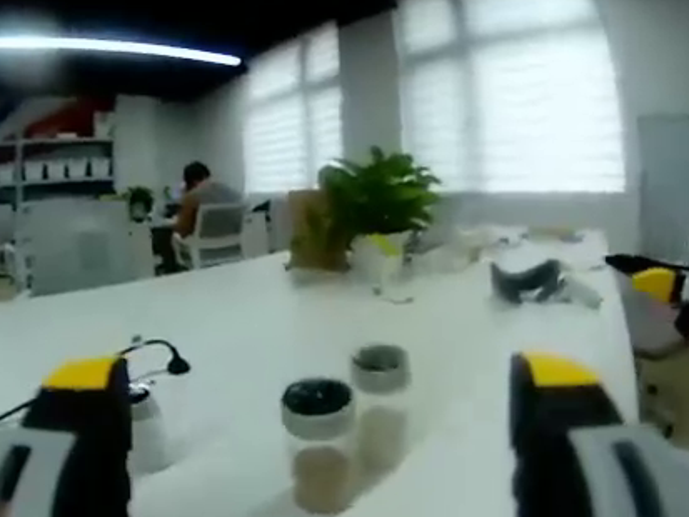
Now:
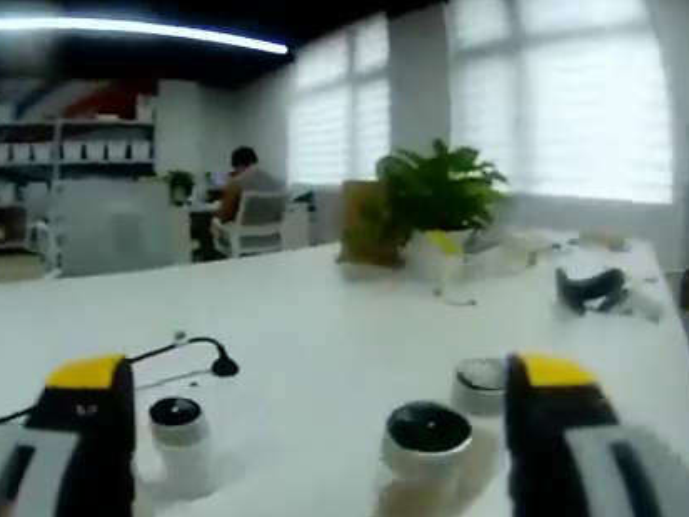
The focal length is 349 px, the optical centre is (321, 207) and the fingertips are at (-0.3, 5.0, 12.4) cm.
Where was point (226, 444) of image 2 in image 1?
[178, 431]
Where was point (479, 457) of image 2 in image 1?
[389, 434]
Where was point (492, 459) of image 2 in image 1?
[404, 437]
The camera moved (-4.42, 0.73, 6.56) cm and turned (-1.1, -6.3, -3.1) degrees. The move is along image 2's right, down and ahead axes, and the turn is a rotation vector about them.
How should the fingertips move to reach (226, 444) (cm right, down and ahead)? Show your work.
Same point in image 1: (178, 431)
Lens distortion: significant, but it mostly cancels in the depth
Corrected for the turn = (178, 431) rotated by (1.1, 6.3, 3.1) degrees = (211, 407)
Disparity in y = 407 − 444 = -37 px
Pixels from centre = 407 − 207 = 200 px
Depth = (focal length × move down − pixels from centre × move ahead) / disparity = (349 × 0.73 − 200 × 6.56) / (-37) = (254.77 − 1312) / (-37) = -1057.23 / (-37) = 28.6 cm
Right of the camera ≈ -9.7 cm
Down from the camera ≈ 24.2 cm
From the fingertips = (right, down, depth) − fingertips = (-9.7, 24.2, 28.6) − (-0.3, 5.0, 12.4) = (-9.4, 19.2, 16.2) cm
Between the fingers? no
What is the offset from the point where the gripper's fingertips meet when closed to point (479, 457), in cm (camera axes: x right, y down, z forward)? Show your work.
Same point in image 1: (389, 434)
Lens distortion: too large to triangulate
Depth ≈ 19.9 cm
Right of the camera ≈ 12.4 cm
Down from the camera ≈ 19.6 cm
From the fingertips = (right, down, depth) − fingertips = (12.4, 19.6, 19.9) − (-0.3, 5.0, 12.4) = (12.7, 14.6, 7.5) cm
Between the fingers? no
